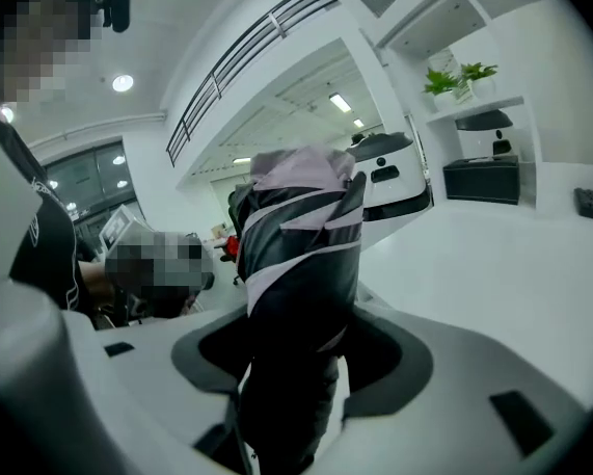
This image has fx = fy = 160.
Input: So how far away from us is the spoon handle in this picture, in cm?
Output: No spoon handle in this image.
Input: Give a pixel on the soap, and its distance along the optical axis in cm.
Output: Not visible.
